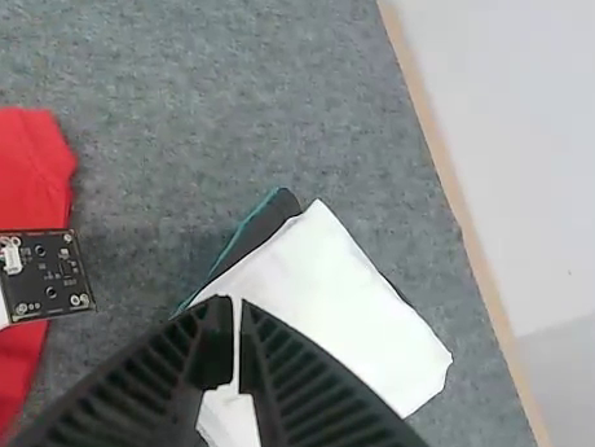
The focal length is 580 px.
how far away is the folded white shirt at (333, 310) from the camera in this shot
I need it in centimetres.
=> 38.1
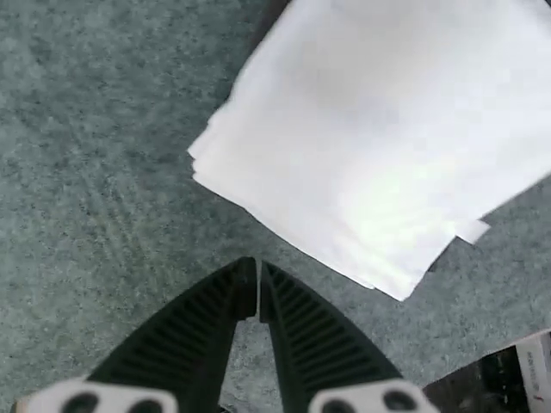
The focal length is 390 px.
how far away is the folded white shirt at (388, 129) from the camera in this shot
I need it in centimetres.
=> 19.0
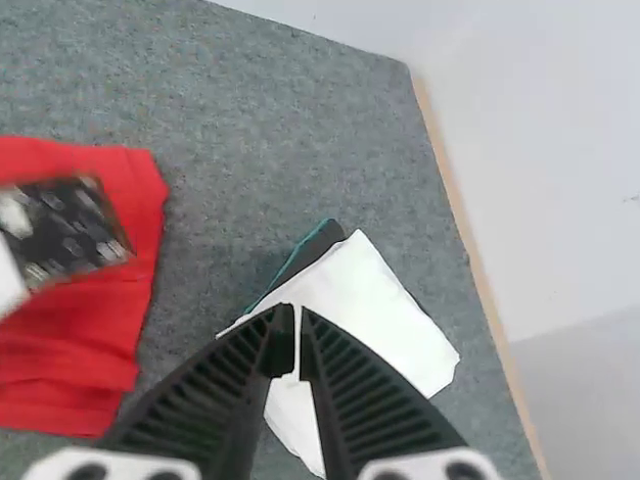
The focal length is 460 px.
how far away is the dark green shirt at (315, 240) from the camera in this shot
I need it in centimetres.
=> 41.4
